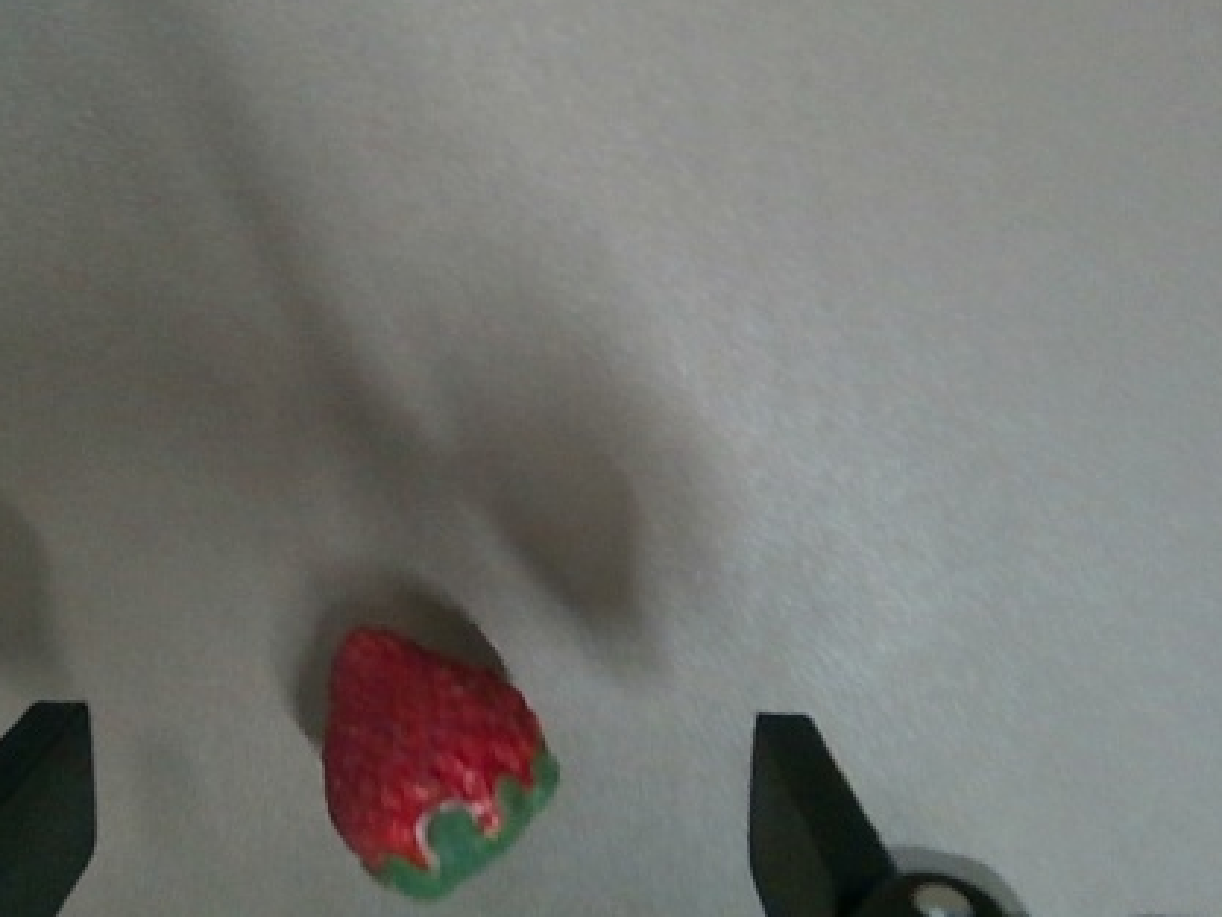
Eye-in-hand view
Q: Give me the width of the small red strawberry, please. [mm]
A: 35 mm
